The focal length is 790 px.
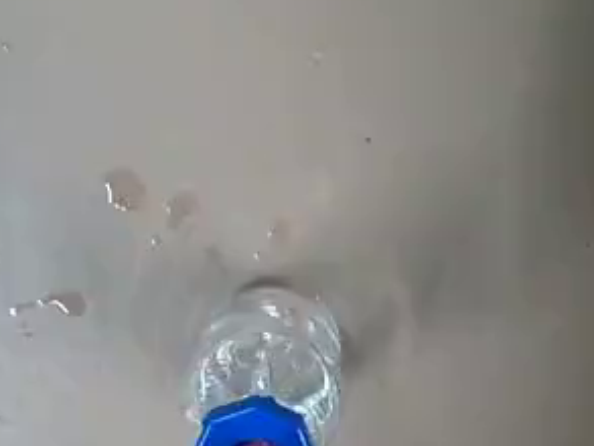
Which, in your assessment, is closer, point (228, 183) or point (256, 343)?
point (256, 343)

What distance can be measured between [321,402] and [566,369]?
123 millimetres

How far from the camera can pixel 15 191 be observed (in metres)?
0.313

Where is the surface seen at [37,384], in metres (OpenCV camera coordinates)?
(-0.111, 0.069, 0.327)

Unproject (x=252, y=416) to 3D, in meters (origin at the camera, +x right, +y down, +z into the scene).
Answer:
(-0.012, 0.054, 0.214)

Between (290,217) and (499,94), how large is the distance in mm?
91

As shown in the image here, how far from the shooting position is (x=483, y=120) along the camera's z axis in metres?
0.303

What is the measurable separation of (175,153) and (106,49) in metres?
0.046

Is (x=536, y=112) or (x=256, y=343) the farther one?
(x=536, y=112)

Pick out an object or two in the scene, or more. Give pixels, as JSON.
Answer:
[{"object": "clear round blue-collared dropper bottle", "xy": [264, 382]}]

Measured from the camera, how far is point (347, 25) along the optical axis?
29.9 cm

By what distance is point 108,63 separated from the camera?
30.4 cm

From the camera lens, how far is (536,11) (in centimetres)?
29.7

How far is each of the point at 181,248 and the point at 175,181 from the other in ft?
0.088

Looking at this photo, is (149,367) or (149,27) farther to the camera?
(149,367)

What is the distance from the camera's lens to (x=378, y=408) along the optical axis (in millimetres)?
324

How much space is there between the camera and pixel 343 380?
322 millimetres

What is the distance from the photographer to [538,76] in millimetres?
300
